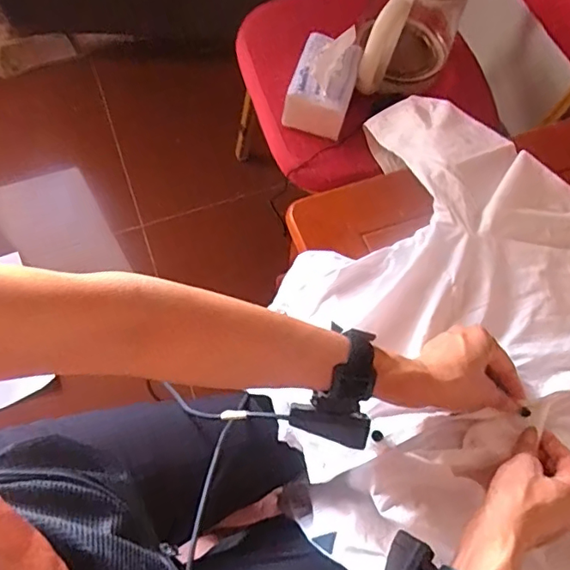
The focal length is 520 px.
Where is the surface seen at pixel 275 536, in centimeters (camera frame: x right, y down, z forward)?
(-1.0, 27.7, 57.4)

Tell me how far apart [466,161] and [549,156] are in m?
0.133

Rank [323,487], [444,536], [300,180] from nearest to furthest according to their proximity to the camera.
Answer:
[444,536] < [323,487] < [300,180]

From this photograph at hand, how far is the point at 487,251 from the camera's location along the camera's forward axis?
567 mm

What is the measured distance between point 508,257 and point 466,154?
0.147m

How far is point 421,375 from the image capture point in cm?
43.4

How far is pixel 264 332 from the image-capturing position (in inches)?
15.36

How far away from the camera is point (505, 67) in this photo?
1218 mm

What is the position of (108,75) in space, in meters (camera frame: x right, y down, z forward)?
(-0.491, -0.582, 1.452)

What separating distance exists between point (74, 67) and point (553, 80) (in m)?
1.220

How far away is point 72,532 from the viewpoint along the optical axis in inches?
15.30

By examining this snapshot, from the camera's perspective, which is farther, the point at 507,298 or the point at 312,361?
the point at 507,298

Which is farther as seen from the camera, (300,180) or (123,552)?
(300,180)

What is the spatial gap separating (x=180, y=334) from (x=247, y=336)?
0.050 m

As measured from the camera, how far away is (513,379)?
495 mm

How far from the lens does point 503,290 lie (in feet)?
1.835

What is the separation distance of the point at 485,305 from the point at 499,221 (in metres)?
0.098

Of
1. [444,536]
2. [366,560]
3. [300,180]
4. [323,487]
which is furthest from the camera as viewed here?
[300,180]

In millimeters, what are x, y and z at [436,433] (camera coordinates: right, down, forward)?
(145, 142, 499)

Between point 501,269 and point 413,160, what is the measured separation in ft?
0.556

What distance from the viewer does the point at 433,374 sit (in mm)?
436

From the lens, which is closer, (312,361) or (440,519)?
(312,361)

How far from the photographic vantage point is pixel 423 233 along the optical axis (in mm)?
579
